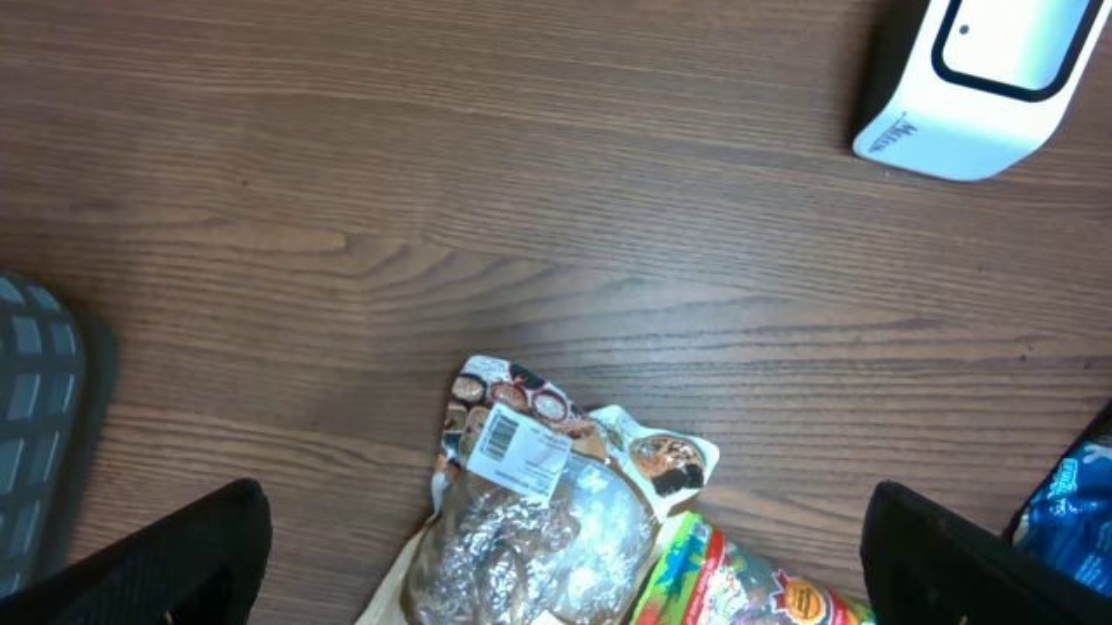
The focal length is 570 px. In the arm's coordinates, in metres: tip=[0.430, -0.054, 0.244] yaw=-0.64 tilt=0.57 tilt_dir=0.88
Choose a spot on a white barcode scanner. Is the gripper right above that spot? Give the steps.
White barcode scanner: at (982, 70)
Going straight down, the gripper lands at: (543, 419)
Error right in the picture ~ 0.229 m
Error up in the picture ~ 0.188 m
Picture right, in the arm's axes = (cos(yaw), sin(yaw)) = (cos(-0.64), sin(-0.64)) = (0.802, -0.597)
Picture up, in the arm's axes = (-sin(yaw), cos(yaw)) = (0.597, 0.802)
Move = error right * picture right + error up * picture up = 0.229 * (0.802, -0.597) + 0.188 * (0.597, 0.802) = (0.296, 0.014) m
Goal = tip + move = (0.430, -0.054) + (0.296, 0.014) = (0.726, -0.040) m
Distance to move = sqrt(0.296**2 + 0.014**2) = 0.296 m
Lined up (within 0.02 m)? 0.296 >= 0.02, so no
